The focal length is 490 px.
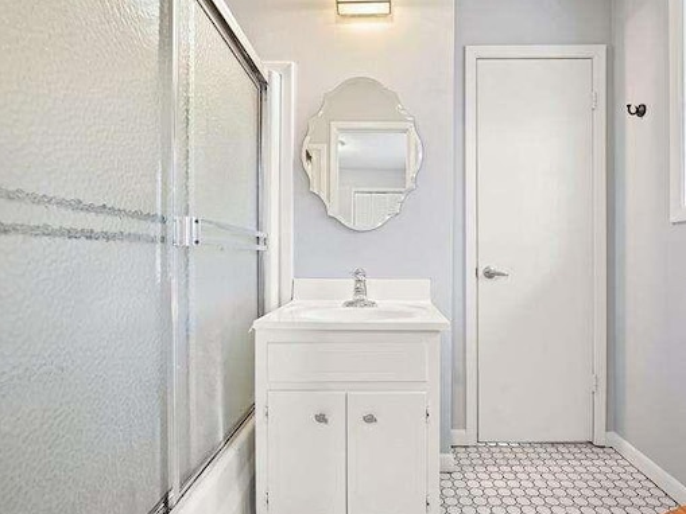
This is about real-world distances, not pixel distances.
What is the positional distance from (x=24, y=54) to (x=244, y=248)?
1185 mm

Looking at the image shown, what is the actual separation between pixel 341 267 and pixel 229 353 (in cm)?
69

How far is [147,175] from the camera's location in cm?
112

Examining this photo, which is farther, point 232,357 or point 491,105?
point 491,105

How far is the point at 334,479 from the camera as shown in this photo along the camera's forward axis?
1.56m

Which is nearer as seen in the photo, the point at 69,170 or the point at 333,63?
the point at 69,170

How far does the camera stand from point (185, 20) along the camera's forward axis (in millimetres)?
1328

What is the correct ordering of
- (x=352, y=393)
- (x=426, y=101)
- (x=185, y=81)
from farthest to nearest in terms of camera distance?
(x=426, y=101) > (x=352, y=393) > (x=185, y=81)

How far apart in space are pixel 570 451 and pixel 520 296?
82cm

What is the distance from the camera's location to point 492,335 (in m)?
2.57

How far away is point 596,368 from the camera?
98.0 inches

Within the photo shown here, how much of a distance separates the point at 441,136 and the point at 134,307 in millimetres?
1583

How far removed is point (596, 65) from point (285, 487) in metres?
2.50

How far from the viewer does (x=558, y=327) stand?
253cm

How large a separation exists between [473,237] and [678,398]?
117 centimetres

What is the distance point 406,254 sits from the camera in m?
2.21

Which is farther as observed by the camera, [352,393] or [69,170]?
[352,393]

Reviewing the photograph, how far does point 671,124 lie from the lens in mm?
1920

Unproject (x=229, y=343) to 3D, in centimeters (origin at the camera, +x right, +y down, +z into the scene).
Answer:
(-39, 30, 173)

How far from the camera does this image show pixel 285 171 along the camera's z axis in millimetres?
2240

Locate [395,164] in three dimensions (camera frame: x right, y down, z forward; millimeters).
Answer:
(240, -417, 2205)

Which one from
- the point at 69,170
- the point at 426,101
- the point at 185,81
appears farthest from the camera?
the point at 426,101

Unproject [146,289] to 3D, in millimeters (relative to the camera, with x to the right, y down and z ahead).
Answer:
(-431, 73, 1114)
